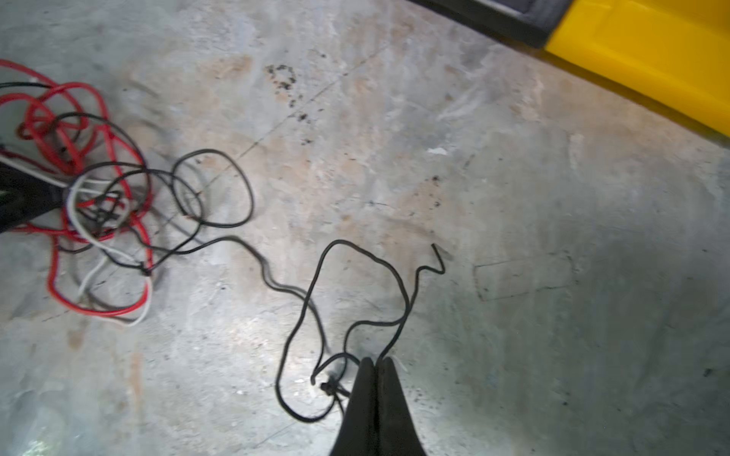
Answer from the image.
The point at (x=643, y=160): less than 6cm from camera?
No
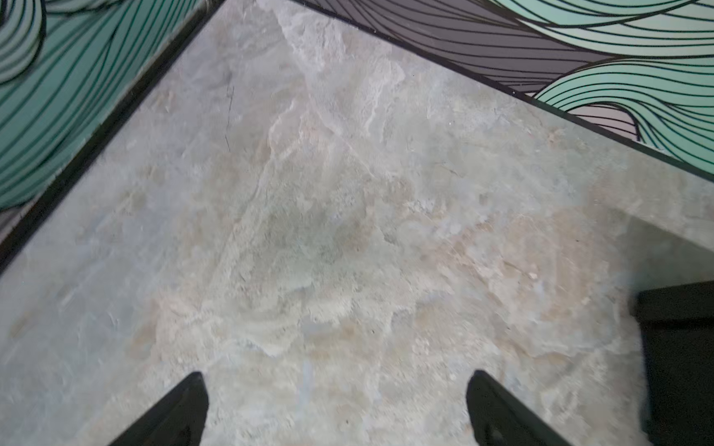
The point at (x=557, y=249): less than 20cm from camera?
No
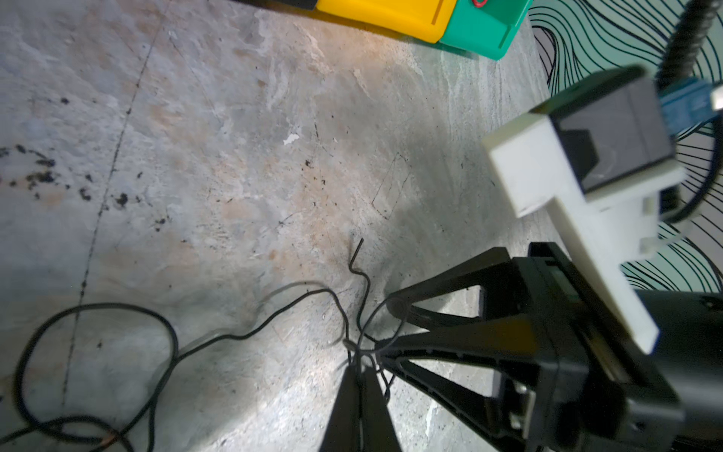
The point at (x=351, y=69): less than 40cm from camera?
Yes
